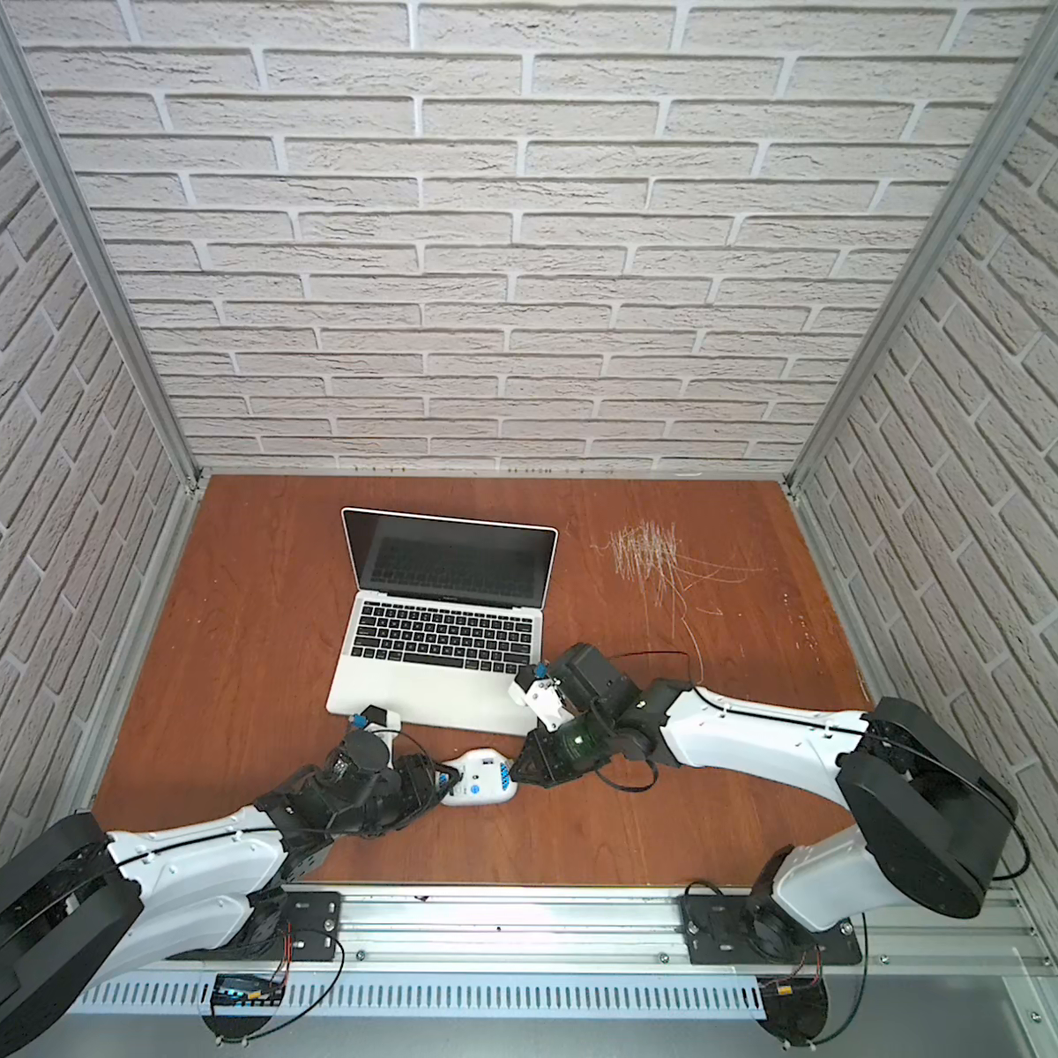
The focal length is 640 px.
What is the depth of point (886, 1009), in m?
0.723
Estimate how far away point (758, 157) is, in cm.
83.4
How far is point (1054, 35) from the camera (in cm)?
71.0
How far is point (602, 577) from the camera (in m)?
1.092
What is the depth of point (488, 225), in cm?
90.3
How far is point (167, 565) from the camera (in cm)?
114.3
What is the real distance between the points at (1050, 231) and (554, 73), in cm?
60.3
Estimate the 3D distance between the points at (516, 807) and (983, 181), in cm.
101.1
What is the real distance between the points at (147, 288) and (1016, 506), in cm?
122.0
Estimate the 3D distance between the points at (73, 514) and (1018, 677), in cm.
124.7
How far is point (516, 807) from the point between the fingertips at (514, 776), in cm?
4.4
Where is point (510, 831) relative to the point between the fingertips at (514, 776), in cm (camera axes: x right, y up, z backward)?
-0.5, -6.9, 0.9
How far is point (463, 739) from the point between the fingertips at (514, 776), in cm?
9.9
